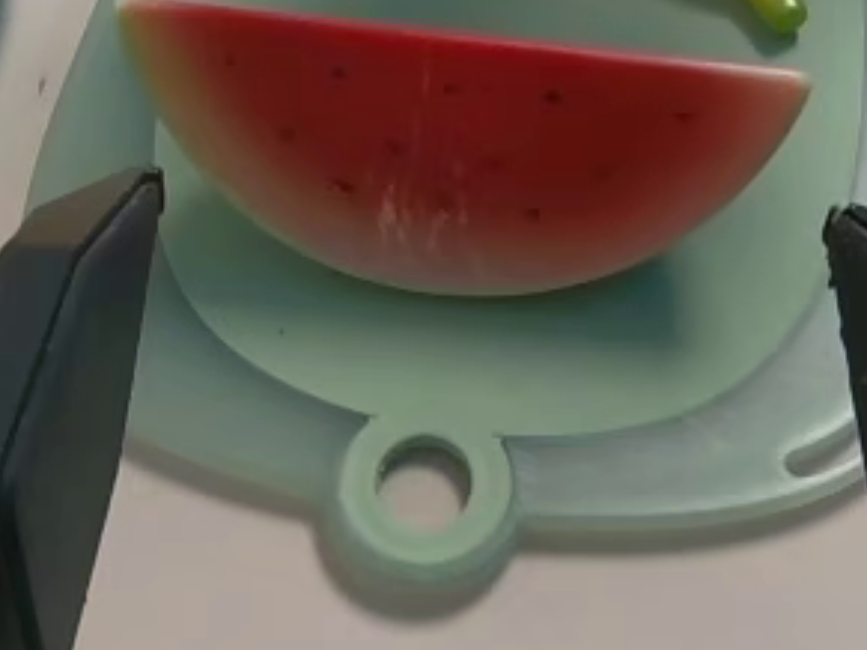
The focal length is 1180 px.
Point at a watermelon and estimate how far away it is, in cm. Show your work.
Position in the image: (445, 162)
Endpoints: (171, 130), (733, 195)
Size in the image = sqrt((733 - 171)^2 + (195 - 130)^2) = 566 px
Real size ≈ 11.2 cm
Distance = focal length * real size / size in the image = 1180 * 11.2 / 566 = 23.3 cm
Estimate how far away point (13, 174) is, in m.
0.297
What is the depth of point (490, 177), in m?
0.231
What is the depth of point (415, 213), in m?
0.240
